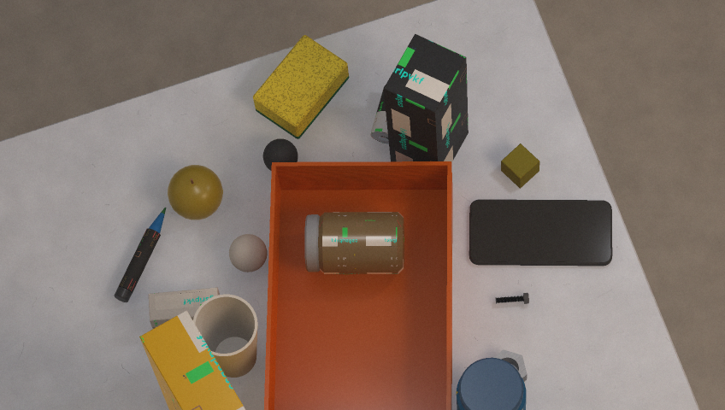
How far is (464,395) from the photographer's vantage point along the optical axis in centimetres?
266.5

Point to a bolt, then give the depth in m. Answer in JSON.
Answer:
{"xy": [514, 299], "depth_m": 2.823}

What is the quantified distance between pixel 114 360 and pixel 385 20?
1.678 ft

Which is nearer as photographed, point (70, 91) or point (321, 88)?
point (321, 88)

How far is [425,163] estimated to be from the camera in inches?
110.89

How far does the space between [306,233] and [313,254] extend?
0.078 ft

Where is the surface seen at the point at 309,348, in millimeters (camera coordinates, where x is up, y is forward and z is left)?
(-159, 2820, 58)

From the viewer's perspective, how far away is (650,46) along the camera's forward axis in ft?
11.849

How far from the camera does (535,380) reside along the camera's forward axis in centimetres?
279.6

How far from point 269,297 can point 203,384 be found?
270 millimetres

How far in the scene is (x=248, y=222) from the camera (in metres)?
2.882

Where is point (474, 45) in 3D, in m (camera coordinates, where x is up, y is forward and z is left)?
(0.185, 2.949, -0.130)

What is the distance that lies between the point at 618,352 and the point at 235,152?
19.51 inches

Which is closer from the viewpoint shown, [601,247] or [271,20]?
[601,247]

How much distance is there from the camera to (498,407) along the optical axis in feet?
8.724

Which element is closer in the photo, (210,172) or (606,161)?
(210,172)

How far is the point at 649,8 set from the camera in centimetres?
363.4

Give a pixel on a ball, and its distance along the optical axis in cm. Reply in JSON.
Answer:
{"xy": [248, 253], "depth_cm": 282.4}

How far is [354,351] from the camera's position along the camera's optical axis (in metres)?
2.816
